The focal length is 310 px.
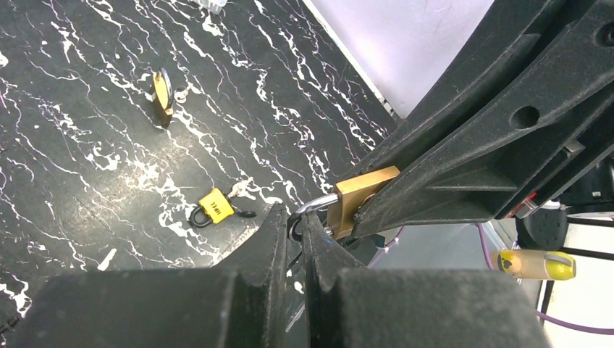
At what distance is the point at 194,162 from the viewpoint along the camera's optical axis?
51.3 centimetres

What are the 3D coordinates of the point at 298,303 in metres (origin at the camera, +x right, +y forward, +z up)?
(-0.005, 0.555, -0.224)

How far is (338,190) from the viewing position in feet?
0.443

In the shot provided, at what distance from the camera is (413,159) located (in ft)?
0.475

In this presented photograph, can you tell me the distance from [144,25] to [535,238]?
4.966 feet

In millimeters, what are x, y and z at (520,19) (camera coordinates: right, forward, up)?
(83, 117, 60)

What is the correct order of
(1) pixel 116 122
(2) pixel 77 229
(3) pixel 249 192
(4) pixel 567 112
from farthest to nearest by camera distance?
(3) pixel 249 192
(1) pixel 116 122
(2) pixel 77 229
(4) pixel 567 112

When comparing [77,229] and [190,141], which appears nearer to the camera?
[77,229]

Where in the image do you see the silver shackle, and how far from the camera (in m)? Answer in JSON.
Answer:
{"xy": [326, 200], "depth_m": 0.139}

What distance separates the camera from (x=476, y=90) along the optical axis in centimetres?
12.9

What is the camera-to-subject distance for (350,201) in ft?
0.445

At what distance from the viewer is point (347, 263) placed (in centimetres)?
8.0

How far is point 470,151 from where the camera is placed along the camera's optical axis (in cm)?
12.1

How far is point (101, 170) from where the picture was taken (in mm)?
446

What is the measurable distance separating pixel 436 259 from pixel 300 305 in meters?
0.380

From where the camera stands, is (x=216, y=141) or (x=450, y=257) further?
(x=450, y=257)

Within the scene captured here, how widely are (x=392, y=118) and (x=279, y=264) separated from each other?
0.739m

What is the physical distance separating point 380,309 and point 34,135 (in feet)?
1.761
